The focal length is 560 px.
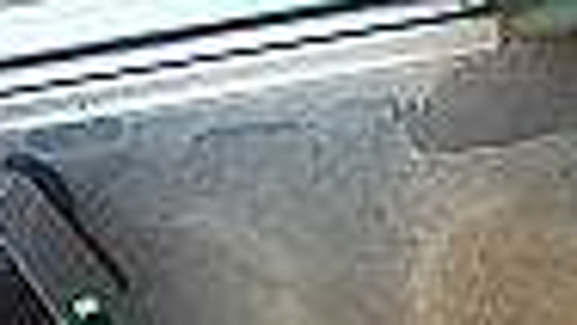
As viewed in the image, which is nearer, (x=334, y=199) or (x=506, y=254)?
(x=334, y=199)

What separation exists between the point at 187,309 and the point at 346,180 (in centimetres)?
38.6

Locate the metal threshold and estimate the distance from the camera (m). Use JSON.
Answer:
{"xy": [181, 27], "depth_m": 0.911}

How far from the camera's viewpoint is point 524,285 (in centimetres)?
103.9

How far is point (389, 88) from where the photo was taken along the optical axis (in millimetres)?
974

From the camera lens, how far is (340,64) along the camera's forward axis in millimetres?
956

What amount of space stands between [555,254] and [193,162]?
674mm

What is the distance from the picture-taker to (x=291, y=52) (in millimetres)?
933

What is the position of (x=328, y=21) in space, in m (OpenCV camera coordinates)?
(0.067, -0.239, 0.922)

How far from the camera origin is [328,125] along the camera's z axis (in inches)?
35.72

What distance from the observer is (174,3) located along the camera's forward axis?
903 mm

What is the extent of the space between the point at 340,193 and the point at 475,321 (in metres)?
0.40

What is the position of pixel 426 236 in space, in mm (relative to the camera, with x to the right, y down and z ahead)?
(220, 117, 896)

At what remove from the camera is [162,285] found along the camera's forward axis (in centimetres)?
99.4

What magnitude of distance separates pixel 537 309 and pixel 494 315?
8.5cm

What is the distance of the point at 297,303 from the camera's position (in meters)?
1.01
